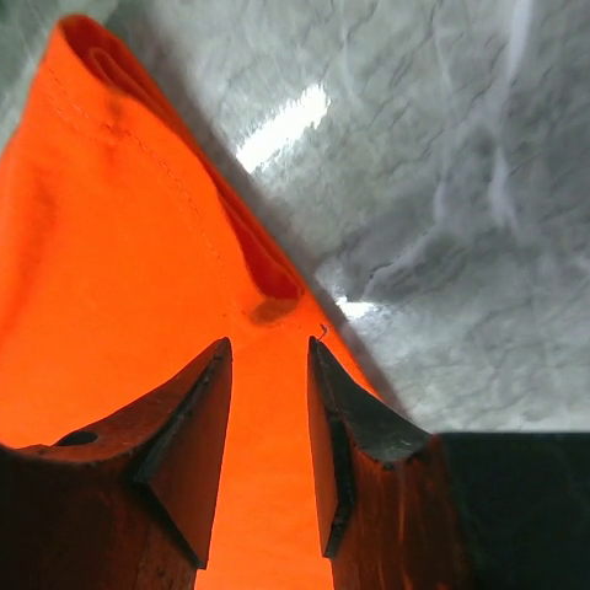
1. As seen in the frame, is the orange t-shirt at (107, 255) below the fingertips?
No.
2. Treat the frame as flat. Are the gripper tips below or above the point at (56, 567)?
The gripper tips appear above the point at (56, 567) in the frame.
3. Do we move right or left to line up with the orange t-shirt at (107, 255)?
Left for the orange t-shirt.
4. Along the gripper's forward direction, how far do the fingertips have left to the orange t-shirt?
Something like 4.6 cm.
